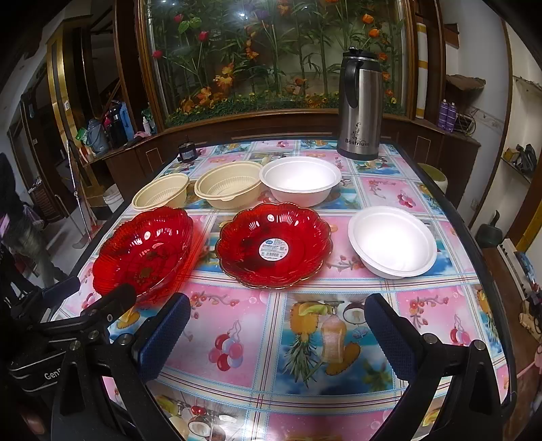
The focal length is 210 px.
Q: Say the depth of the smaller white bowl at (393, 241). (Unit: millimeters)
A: 286 millimeters
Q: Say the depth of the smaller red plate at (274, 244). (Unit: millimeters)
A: 314 millimeters
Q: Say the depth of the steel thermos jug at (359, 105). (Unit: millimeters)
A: 416 millimeters
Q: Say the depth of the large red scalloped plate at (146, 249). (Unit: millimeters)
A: 332 millimeters
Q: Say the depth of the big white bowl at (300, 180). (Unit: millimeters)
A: 423 millimeters
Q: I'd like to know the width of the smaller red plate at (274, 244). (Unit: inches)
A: 6.3 inches
